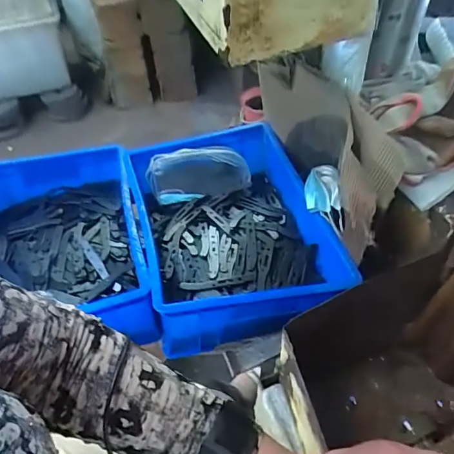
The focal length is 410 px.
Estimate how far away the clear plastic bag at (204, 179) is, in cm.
80.6
